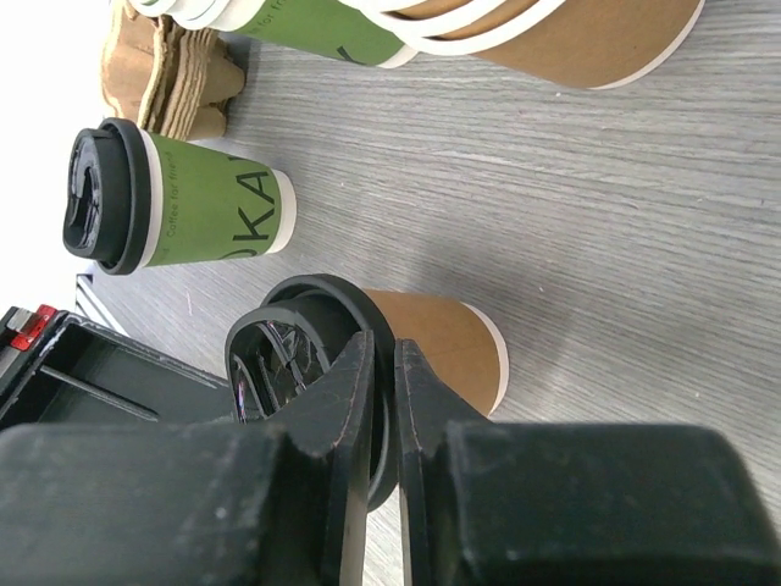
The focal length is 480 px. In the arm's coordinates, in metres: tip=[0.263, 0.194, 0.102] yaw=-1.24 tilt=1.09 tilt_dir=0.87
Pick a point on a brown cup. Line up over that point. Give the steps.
Brown cup: at (461, 344)
Going straight down, the gripper lands at: (386, 349)
Offset right in the picture ≈ -0.010 m, after correcting for the viewing angle (in raw pixels, the point is right of the landing spot)
Offset up in the picture ≈ -0.004 m
Picture right, in the arm's axes = (cos(yaw), sin(yaw)) = (cos(-1.24), sin(-1.24)) = (0.325, -0.946)
Picture up, in the arm's axes = (-sin(yaw), cos(yaw)) = (0.946, 0.325)
Move = offset right · picture right + offset up · picture up = -0.010 · (0.325, -0.946) + (-0.004) · (0.946, 0.325) = (-0.007, 0.008) m
Target = tip + move = (0.263, 0.194) + (-0.007, 0.008) = (0.256, 0.202) m
Length of the move = √((-0.007)² + 0.008²) = 0.011 m
Lined up before moving (within 0.02 m)? 0.011 < 0.02, so yes
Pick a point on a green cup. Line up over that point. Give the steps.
Green cup: at (155, 200)
Going straight down, the gripper lands at: (386, 349)
Offset right in the picture ≈ -0.161 m
Offset up in the picture ≈ 0.064 m
Picture right, in the arm's axes = (cos(yaw), sin(yaw)) = (cos(-1.24), sin(-1.24)) = (0.325, -0.946)
Picture up, in the arm's axes = (-sin(yaw), cos(yaw)) = (0.946, 0.325)
Move = offset right · picture right + offset up · picture up = -0.161 · (0.325, -0.946) + 0.064 · (0.946, 0.325) = (0.008, 0.173) m
Target = tip + move = (0.263, 0.194) + (0.008, 0.173) = (0.271, 0.367) m
Length of the move = √(0.008² + 0.173²) = 0.173 m
Lined up before moving (within 0.02 m)? 0.173 ≥ 0.02, so no
